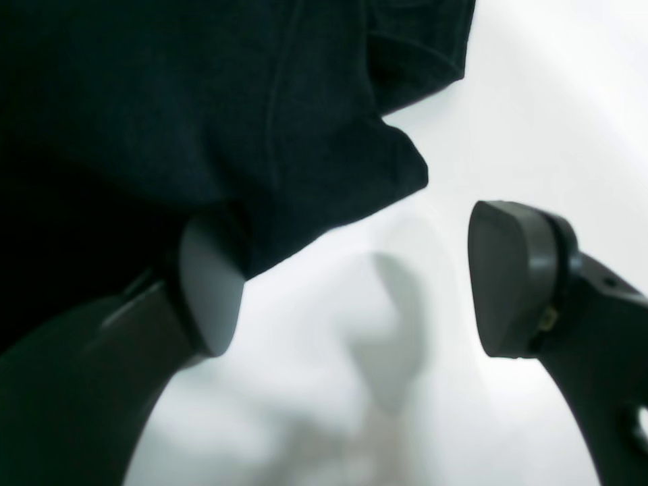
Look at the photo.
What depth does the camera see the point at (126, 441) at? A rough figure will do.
approximately 73mm
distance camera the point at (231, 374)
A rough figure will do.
approximately 124mm
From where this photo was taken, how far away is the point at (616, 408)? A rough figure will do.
approximately 59mm
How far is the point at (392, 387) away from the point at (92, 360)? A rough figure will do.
approximately 94mm
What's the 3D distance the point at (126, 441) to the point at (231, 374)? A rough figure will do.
approximately 52mm
